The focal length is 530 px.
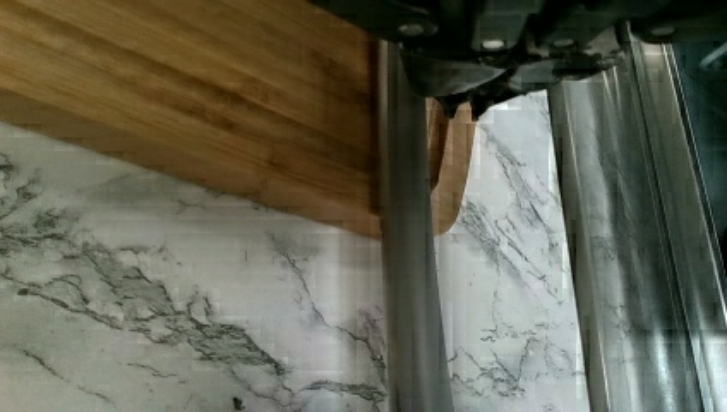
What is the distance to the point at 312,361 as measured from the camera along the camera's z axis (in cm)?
17.3

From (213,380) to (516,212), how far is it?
0.168 meters

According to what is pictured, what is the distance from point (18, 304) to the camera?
13.0 centimetres

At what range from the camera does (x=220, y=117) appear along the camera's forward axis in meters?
0.157

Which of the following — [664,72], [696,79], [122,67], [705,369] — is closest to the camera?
[122,67]

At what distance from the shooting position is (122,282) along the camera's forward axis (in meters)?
0.145

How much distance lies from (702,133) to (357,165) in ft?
0.926

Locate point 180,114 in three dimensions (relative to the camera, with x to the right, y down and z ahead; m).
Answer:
(-0.054, -0.024, 0.150)

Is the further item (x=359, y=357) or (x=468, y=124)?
(x=468, y=124)

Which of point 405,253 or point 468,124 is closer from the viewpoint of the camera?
point 405,253

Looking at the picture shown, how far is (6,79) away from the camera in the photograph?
0.126m

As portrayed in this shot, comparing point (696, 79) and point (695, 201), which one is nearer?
point (695, 201)

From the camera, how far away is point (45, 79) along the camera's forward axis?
0.131 meters

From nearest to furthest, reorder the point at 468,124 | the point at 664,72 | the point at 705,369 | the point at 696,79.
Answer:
1. the point at 468,124
2. the point at 705,369
3. the point at 664,72
4. the point at 696,79

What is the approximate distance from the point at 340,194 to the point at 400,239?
2.5 centimetres

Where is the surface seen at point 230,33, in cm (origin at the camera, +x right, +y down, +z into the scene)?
(-4.4, -5.2, 16.7)

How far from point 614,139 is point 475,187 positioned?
0.344 feet

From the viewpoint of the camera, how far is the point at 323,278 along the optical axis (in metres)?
0.184

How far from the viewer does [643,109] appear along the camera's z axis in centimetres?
30.2

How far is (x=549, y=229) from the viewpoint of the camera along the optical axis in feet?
0.907

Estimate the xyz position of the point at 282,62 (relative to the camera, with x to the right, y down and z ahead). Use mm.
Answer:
(-30, -46, 176)
